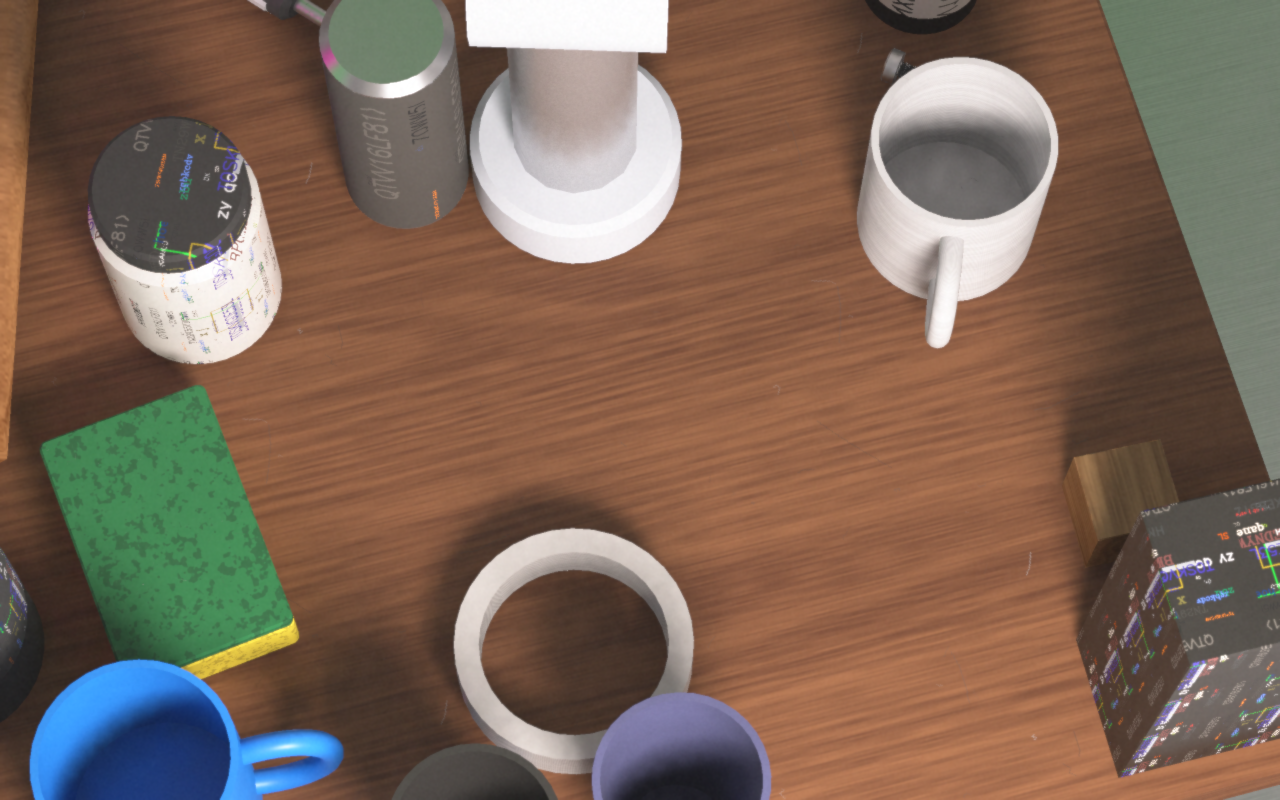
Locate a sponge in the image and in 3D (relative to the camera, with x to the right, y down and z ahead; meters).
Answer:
(169,537), at (-0.189, 0.055, 1.237)

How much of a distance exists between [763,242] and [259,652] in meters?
0.277

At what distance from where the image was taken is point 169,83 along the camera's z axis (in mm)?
1343

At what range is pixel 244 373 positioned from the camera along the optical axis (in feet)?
4.250

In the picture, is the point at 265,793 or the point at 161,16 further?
the point at 161,16

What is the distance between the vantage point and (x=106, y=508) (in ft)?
4.072

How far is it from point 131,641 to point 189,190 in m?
0.180

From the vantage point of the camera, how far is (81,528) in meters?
1.238

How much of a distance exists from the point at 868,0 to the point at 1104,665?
0.324 metres

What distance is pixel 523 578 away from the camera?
4.121 ft

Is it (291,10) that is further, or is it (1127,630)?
(291,10)

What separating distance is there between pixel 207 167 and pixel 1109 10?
102.0cm

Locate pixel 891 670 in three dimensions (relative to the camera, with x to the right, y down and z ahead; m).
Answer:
(0.102, 0.110, 1.252)

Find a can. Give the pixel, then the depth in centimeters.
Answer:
(396,107), 120.5 centimeters

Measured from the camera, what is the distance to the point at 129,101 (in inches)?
52.74

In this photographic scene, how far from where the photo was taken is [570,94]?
3.938 ft

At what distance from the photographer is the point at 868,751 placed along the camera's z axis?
124.0 cm

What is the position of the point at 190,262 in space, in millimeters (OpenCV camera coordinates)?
(-175, -54, 1200)
